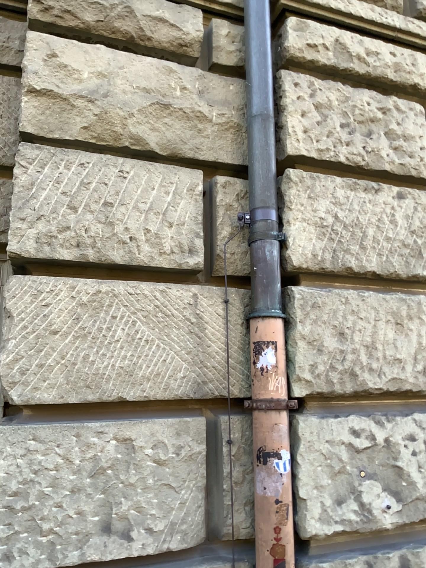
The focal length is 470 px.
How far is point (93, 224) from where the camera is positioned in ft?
5.78

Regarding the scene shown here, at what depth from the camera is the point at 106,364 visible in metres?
1.68

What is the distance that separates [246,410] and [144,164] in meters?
1.07

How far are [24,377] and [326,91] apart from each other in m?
1.79

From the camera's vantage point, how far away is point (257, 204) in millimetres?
1973

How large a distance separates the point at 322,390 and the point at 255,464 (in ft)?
1.24

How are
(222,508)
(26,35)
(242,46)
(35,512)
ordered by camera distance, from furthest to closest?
(242,46) > (26,35) > (222,508) > (35,512)

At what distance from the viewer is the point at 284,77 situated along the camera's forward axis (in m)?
2.11

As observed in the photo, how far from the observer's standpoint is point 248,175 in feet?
6.58

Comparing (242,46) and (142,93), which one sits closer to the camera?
(142,93)

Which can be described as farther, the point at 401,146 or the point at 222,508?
the point at 401,146

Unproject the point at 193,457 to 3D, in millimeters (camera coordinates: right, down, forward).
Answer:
(-71, 664, 1740)

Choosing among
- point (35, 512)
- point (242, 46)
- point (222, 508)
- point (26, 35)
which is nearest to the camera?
point (35, 512)

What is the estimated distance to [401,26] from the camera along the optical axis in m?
2.50

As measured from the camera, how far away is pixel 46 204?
1.73 m

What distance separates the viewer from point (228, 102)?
2.16 m

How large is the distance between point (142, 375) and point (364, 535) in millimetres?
1085

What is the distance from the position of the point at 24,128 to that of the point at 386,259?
62.9 inches

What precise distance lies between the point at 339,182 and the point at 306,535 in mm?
1430

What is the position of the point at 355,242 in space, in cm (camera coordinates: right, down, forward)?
(62, -16, 204)

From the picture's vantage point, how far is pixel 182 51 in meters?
2.12

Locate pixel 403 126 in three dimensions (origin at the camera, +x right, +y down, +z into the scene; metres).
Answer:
(0.94, -0.74, 2.31)

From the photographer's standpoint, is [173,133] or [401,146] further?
[401,146]
